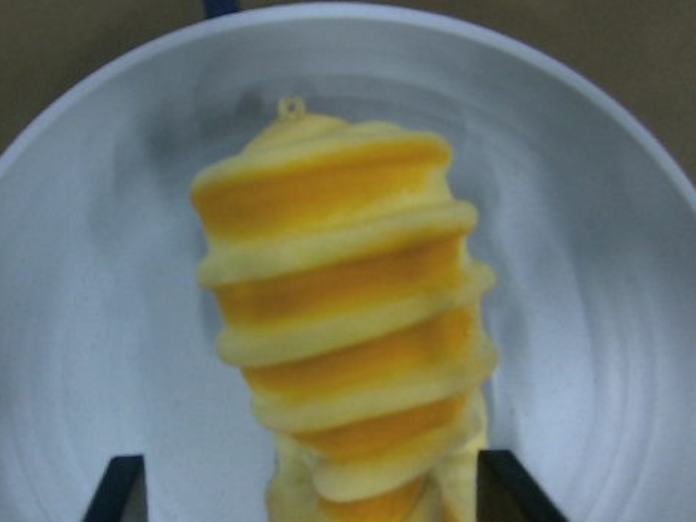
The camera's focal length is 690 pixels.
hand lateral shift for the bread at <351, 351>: right: 0.7 centimeters
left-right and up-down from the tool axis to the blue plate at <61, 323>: left: 6.6 centimeters and up: 3.1 centimeters
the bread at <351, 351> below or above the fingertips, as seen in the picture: above
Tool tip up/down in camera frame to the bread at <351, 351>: up
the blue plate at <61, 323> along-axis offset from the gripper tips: 3.2 centimeters
